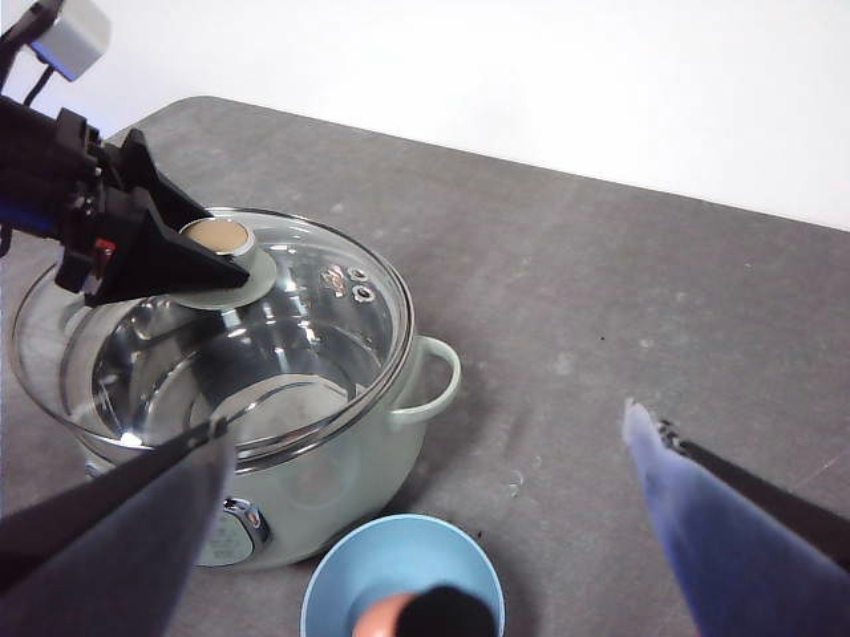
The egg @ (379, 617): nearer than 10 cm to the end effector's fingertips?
No
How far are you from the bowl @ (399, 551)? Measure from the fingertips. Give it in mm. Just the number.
307
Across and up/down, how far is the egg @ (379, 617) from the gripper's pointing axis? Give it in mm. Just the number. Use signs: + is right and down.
[-34, 233]
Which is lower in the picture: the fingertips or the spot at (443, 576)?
The spot at (443, 576)
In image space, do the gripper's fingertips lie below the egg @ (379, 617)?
No
